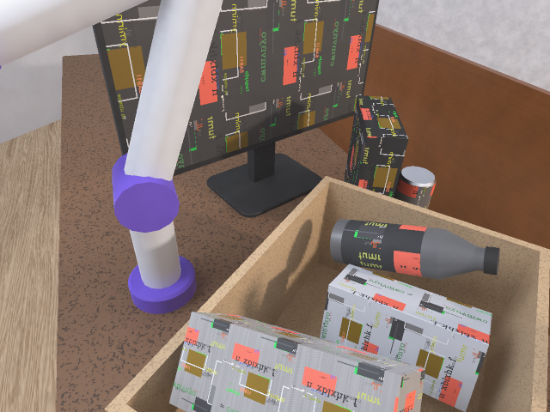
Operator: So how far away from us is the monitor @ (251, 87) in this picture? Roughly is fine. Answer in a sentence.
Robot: From the viewpoint of this photo, the monitor @ (251, 87) is 71 cm away.
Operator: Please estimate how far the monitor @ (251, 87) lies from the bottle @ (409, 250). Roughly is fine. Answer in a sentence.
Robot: The Euclidean distance from the monitor @ (251, 87) to the bottle @ (409, 250) measures 42 cm.
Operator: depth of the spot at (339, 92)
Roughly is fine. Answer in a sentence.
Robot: The camera is separated from the spot at (339, 92) by 87 cm.
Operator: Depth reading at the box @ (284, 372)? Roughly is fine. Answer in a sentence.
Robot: Relative to the camera, the box @ (284, 372) sits at a depth of 28 cm.
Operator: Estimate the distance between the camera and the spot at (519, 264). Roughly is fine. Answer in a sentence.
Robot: The spot at (519, 264) is at a depth of 48 cm.
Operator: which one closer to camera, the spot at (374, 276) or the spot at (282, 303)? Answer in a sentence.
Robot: Comparing how far the spot at (374, 276) and the spot at (282, 303) are from the camera, the nearer is the spot at (374, 276).
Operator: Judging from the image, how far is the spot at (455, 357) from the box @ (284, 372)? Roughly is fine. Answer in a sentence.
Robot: The straight-line distance between the spot at (455, 357) and the box @ (284, 372) is 21 cm.
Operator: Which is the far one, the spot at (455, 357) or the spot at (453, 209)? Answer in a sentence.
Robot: Between the spot at (455, 357) and the spot at (453, 209), the more distant from the lens is the spot at (453, 209).
